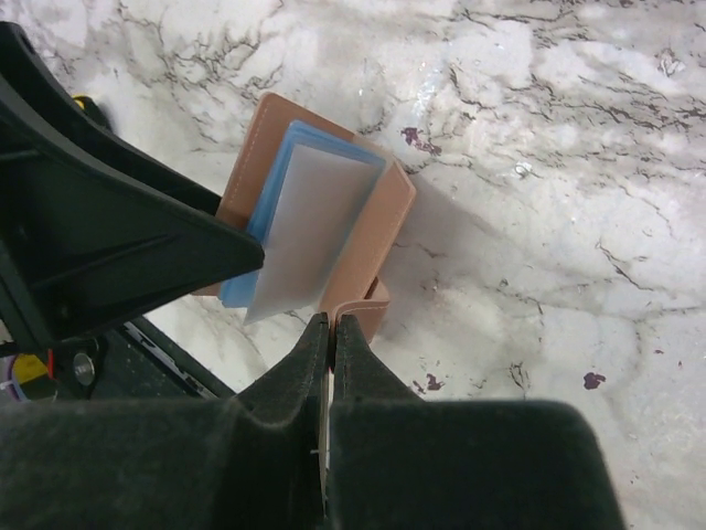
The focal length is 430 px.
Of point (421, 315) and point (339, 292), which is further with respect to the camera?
point (421, 315)

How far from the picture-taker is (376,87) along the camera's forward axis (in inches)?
9.36

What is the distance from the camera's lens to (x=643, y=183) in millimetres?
185

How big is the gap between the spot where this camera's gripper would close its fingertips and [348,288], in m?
0.05

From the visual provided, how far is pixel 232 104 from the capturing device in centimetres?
28.6

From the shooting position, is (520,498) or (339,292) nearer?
(520,498)

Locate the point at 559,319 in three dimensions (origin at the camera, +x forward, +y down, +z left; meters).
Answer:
(0.207, 0.025, -0.098)

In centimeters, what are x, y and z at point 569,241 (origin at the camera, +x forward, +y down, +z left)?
(20.1, -1.3, -10.0)

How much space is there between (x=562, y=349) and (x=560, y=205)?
6.9 cm

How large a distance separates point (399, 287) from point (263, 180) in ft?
0.33

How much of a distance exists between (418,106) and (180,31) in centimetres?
19.1

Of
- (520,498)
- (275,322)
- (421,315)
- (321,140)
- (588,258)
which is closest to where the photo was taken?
(520,498)

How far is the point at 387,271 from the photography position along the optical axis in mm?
246

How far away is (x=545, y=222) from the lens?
0.673ft

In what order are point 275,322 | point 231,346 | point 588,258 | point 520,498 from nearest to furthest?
point 520,498, point 588,258, point 275,322, point 231,346

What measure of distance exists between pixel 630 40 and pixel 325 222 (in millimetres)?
153

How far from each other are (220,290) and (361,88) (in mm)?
137

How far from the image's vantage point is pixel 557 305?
0.21 meters

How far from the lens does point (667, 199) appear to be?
0.597ft

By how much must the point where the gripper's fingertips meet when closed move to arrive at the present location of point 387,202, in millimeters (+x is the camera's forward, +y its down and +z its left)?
(39, -48, -19)

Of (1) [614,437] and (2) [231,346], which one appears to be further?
(2) [231,346]

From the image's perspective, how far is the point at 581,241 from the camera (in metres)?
0.20

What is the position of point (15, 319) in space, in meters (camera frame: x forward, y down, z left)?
(0.136, 0.016, 0.108)

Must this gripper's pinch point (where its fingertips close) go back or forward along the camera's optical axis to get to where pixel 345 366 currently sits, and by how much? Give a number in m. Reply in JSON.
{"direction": "back", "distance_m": 0.052}

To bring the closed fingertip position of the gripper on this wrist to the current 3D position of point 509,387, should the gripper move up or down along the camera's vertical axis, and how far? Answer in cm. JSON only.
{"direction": "down", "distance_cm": 4.1}

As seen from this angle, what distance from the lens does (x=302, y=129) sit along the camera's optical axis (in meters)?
0.17

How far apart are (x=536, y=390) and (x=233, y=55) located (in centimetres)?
27.1
